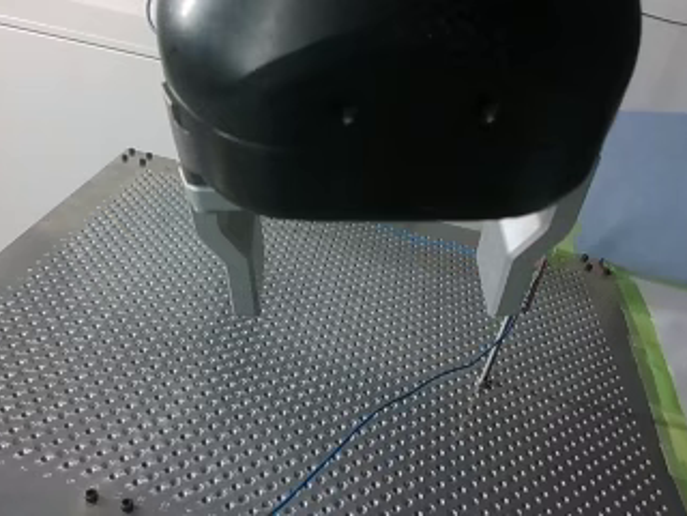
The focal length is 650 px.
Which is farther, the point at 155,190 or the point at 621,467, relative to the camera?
the point at 155,190

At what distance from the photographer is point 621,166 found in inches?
53.31

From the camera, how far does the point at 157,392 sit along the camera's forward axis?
0.628 m

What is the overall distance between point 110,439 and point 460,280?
54.1 centimetres

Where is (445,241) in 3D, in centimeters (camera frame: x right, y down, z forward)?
(16.1, -2.5, 103.7)

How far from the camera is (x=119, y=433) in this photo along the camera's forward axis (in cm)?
57.6

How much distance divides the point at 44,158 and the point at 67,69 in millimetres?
253

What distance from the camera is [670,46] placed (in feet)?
4.903

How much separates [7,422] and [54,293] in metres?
0.199

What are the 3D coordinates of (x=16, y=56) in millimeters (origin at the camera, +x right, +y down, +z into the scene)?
(-769, -471, 1530)

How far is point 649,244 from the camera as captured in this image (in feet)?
4.089

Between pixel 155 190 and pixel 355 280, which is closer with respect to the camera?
pixel 355 280

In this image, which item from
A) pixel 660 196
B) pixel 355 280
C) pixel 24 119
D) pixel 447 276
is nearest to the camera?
pixel 355 280

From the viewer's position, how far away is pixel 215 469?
56.3cm

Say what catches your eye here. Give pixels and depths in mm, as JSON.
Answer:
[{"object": "thin post", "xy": [494, 353], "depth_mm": 727}]

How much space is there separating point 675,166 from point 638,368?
66.7cm

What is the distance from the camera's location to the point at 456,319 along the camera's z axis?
2.790ft

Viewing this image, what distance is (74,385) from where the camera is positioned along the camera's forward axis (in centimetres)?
61.3
